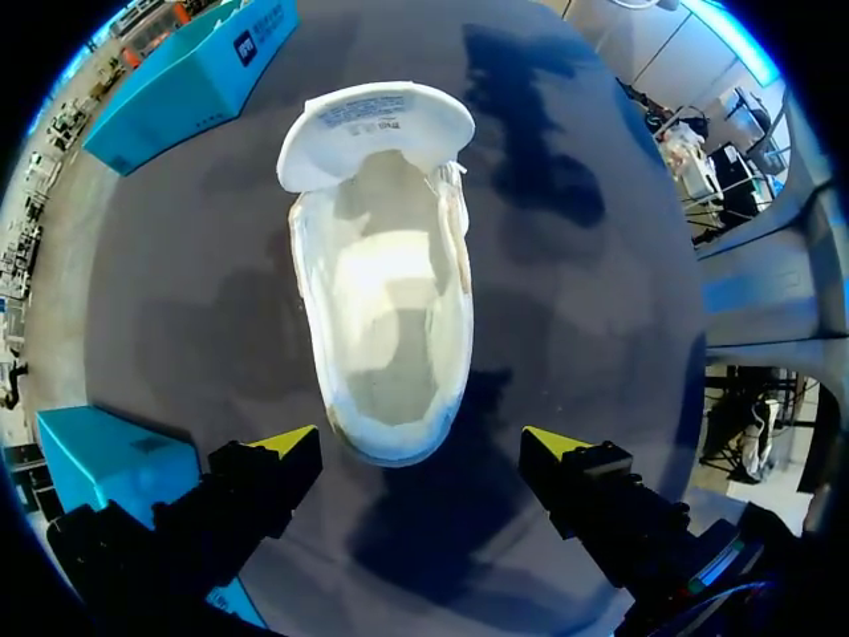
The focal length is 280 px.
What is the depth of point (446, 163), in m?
0.130
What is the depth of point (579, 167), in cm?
24.9
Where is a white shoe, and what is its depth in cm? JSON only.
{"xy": [346, 136], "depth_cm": 8.9}
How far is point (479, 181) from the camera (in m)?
0.240
